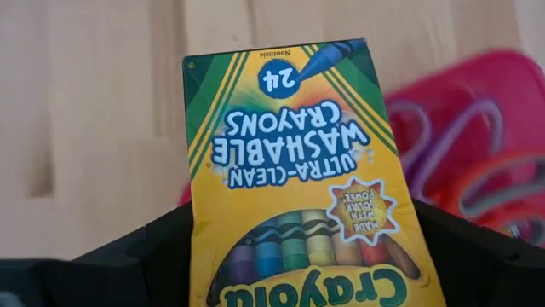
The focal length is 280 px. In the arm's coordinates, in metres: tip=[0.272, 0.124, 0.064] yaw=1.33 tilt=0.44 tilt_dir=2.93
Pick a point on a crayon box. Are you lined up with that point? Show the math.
Crayon box: at (298, 178)
Where the gripper would land: (301, 201)
Gap right in the image ~ -0.003 m
Gap up in the image ~ 0.009 m
Image right, in the arm's axes = (cos(yaw), sin(yaw)) = (cos(1.33), sin(1.33)) = (0.238, 0.971)
Image up, in the arm's axes = (-sin(yaw), cos(yaw)) = (-0.971, 0.238)
Move = gap right * image right + gap up * image up = -0.003 * (0.238, 0.971) + 0.009 * (-0.971, 0.238) = (-0.009, -0.001) m
Goal = tip + move = (0.272, 0.124) + (-0.009, -0.001) = (0.263, 0.123) m
Distance to move = sqrt((-0.009)**2 + (-0.001)**2) = 0.009 m
Lined up (within 0.02 m)? 0.009 < 0.02, so yes
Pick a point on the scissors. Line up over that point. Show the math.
Scissors: at (460, 162)
Where the gripper would land: (301, 201)
Gap right in the image ~ 0.102 m
Gap up in the image ~ 0.019 m
Image right, in the arm's axes = (cos(yaw), sin(yaw)) = (cos(1.33), sin(1.33)) = (0.238, 0.971)
Image up, in the arm's axes = (-sin(yaw), cos(yaw)) = (-0.971, 0.238)
Move = gap right * image right + gap up * image up = 0.102 * (0.238, 0.971) + 0.019 * (-0.971, 0.238) = (0.006, 0.104) m
Goal = tip + move = (0.272, 0.124) + (0.006, 0.104) = (0.278, 0.228) m
Distance to move = sqrt(0.006**2 + 0.104**2) = 0.104 m
Lined up already (within 0.02 m)? 0.104 >= 0.02, so no
